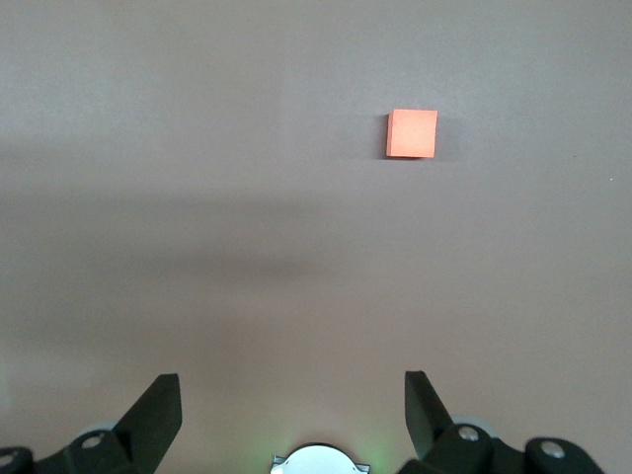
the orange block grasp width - 6.3 cm
